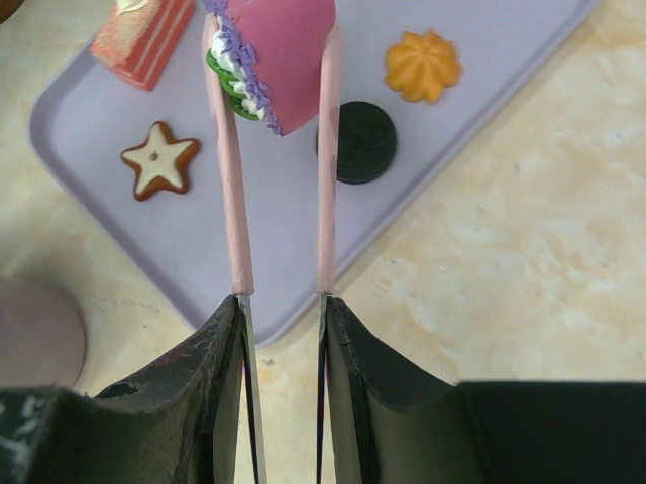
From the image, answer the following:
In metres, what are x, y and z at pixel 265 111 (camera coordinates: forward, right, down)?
(0.142, -0.019, -0.043)

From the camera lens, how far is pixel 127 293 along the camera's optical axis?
10.26 inches

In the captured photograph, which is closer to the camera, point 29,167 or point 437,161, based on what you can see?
point 437,161

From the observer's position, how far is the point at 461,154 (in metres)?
0.251

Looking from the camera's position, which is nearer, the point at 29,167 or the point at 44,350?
the point at 44,350

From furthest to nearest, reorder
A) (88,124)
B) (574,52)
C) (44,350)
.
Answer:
(88,124)
(574,52)
(44,350)

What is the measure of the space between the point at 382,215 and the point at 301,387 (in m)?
0.106

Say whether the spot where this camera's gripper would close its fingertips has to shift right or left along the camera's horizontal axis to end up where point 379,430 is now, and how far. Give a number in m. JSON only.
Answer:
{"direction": "right", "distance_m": 0.018}

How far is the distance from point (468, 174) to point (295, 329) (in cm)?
13.1

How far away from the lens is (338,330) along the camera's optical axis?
0.360 feet

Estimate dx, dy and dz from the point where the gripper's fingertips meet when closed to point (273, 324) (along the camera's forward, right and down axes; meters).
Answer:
(0.098, -0.017, 0.025)

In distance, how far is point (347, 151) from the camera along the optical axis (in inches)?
9.66

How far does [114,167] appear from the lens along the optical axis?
0.891 feet

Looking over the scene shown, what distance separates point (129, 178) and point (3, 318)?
108 millimetres

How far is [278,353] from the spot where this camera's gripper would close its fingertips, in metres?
0.107

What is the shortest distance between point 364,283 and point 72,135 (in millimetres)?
213

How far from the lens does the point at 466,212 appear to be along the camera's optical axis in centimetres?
24.6

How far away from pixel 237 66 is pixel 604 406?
0.123 m

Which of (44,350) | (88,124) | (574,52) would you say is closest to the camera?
(44,350)

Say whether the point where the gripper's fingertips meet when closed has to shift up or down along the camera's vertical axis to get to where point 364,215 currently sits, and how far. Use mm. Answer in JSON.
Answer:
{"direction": "up", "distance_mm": 37}

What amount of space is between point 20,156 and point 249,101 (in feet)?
0.761

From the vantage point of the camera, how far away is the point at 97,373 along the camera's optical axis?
255 millimetres

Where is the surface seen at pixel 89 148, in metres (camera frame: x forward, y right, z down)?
(0.275, -0.152, -0.061)

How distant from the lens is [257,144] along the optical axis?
0.262 m

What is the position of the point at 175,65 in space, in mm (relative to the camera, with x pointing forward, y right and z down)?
(277, -96, -114)

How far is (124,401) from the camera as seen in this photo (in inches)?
2.35

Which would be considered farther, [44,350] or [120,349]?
[120,349]
